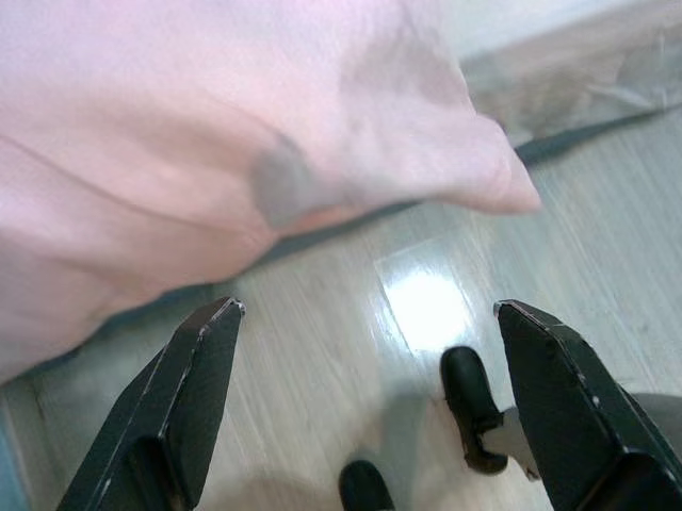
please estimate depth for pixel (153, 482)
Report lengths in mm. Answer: Roughly 70 millimeters.
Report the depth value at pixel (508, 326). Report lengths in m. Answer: The depth is 0.107 meters.
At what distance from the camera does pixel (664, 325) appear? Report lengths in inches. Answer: Maybe 27.3 inches.
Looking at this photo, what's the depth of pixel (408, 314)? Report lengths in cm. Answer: I'd estimate 69.2 centimeters.
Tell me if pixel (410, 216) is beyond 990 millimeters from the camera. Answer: Nope.
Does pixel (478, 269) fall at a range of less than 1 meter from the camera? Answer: Yep.
